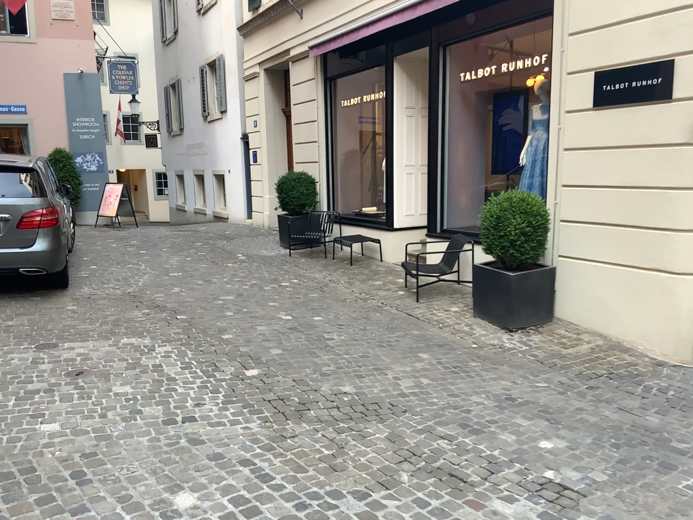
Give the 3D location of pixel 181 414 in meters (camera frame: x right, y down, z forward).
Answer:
(-0.98, 0.95, 3.56)

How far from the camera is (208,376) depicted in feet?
14.0

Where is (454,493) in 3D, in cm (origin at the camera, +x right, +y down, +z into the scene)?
(56, 115, 285)

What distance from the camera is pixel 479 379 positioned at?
15.3ft

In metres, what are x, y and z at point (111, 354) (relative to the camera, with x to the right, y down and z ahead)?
(-1.83, 0.75, 4.62)

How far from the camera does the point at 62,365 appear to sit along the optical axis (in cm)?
430

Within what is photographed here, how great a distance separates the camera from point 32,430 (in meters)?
3.19

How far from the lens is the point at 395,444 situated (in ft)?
11.0

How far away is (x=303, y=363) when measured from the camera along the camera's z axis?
4727 mm

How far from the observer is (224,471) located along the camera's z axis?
2.89m

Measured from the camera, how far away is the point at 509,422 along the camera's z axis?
12.5 feet

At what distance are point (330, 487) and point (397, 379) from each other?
5.87 feet

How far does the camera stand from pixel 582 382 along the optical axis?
4816 mm

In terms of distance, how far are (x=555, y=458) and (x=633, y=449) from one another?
59cm
